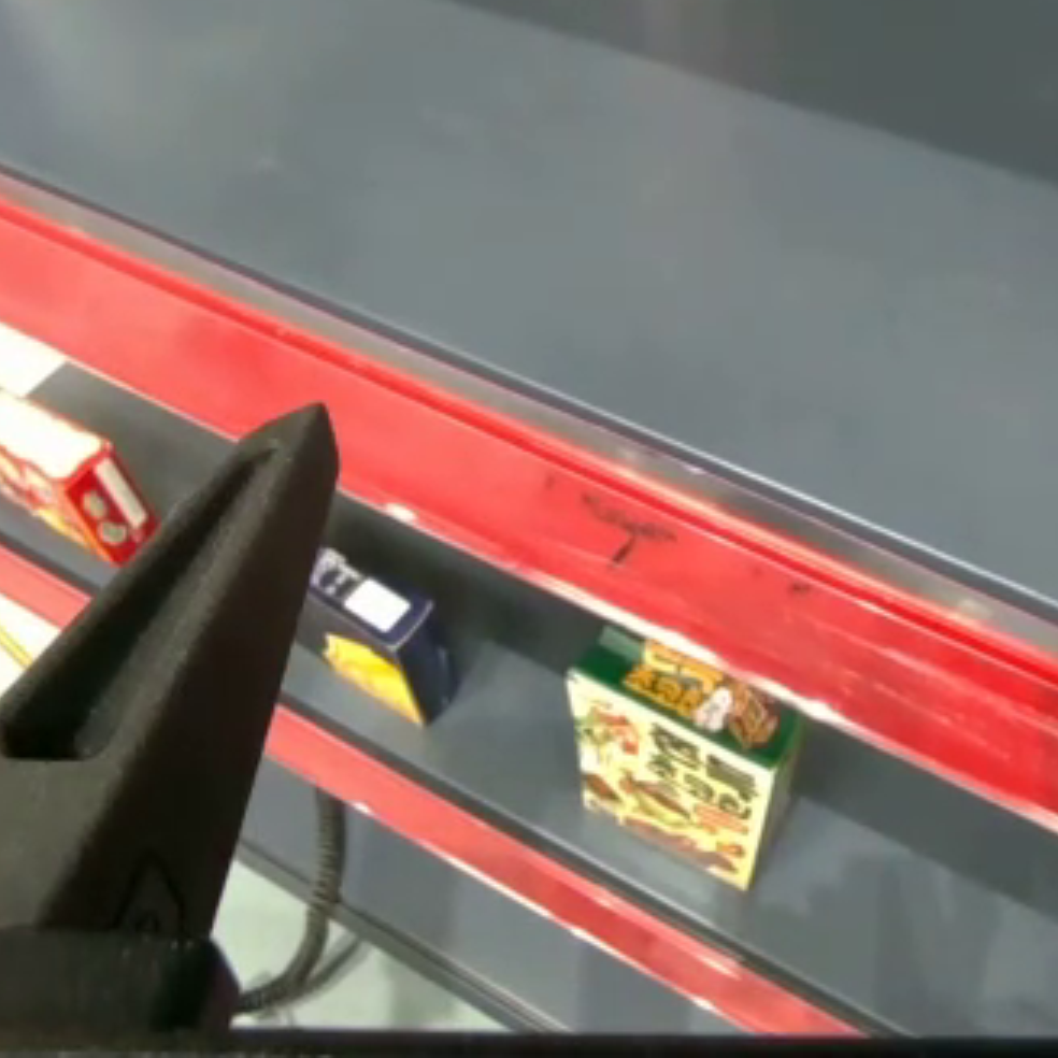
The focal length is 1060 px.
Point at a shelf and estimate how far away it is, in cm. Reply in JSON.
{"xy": [937, 253], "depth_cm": 28.9}
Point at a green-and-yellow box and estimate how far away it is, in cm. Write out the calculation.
Pixel: (685, 753)
Edges: (570, 690), (781, 808)
Span in pixels = sqrt((781 - 570)**2 + (808 - 690)**2) = 242 px
True span ~ 11.2 cm
Depth = focal length * true span / span in pixels = 1060 * 11.2 / 242 = 49.1 cm
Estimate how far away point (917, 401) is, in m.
0.258
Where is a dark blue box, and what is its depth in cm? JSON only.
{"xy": [382, 633], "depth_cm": 55.9}
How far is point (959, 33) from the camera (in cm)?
34.8
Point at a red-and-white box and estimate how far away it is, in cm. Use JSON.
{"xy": [33, 462], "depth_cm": 63.1}
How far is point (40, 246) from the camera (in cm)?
29.9
